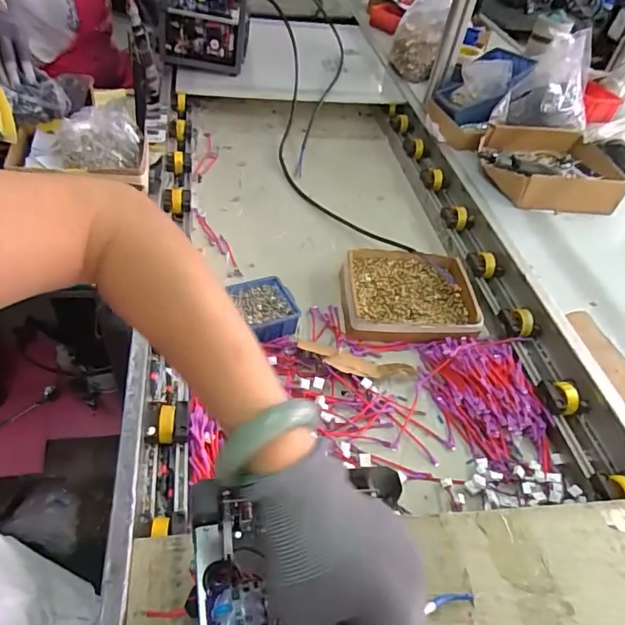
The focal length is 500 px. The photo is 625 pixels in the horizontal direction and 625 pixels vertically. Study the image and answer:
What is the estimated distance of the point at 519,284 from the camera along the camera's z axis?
2.909ft

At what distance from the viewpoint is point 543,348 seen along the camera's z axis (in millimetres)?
812

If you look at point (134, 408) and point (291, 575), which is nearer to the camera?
point (291, 575)

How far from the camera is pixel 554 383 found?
739 millimetres

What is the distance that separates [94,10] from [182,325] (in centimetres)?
153.0

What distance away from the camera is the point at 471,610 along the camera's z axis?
1.567 feet

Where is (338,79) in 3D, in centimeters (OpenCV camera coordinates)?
(6.8, -64.1, 143.7)

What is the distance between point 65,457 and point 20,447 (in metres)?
0.26

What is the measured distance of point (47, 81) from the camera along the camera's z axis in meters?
0.94

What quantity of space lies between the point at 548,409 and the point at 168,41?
1308 millimetres

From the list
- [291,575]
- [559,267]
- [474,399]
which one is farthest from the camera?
[559,267]

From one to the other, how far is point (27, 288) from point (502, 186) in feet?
3.24

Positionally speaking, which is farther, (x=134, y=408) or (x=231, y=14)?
(x=231, y=14)

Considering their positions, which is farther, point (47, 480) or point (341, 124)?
point (341, 124)

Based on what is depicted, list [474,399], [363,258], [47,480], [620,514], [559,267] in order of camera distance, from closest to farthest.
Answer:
[620,514], [474,399], [363,258], [559,267], [47,480]

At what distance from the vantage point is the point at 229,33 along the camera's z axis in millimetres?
1360

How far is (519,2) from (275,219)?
5.836ft

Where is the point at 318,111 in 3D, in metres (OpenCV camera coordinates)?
(0.012, -0.539, 1.395)

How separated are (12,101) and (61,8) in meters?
0.69

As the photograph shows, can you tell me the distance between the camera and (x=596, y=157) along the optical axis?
1.17 m

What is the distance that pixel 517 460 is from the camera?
2.258 ft

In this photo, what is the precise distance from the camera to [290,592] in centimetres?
25.5

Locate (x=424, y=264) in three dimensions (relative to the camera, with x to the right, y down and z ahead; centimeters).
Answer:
(20.3, -8.6, 94.2)
